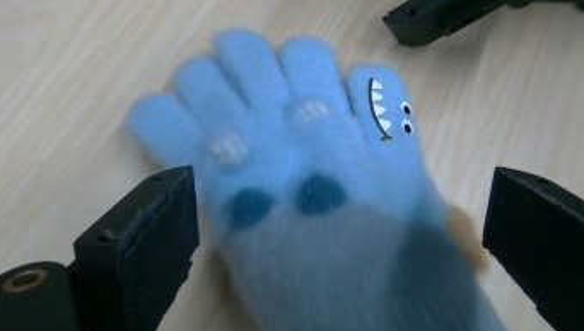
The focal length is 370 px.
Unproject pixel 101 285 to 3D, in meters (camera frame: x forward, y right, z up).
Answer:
(0.062, -0.031, -0.020)

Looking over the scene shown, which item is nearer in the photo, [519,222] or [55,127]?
[519,222]

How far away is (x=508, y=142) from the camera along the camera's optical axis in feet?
0.49

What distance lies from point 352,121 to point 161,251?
0.07 m

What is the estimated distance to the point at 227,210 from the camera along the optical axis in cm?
10.0

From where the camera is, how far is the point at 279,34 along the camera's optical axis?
154mm

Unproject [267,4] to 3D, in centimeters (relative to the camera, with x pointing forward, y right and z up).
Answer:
(15.9, -1.0, 6.9)

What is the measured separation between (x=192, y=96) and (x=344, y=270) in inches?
2.78

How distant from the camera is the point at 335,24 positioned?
16.0 cm

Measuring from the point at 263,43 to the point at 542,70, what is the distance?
0.13 metres

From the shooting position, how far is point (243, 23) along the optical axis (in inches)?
6.06

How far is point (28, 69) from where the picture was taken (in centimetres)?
13.5

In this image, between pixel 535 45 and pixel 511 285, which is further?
pixel 535 45

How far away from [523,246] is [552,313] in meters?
0.01

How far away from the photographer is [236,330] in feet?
0.37

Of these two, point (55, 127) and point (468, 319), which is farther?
point (55, 127)

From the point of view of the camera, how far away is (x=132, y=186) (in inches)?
4.91

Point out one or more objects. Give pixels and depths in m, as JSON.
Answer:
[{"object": "blue monster glove", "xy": [323, 207], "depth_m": 0.099}]
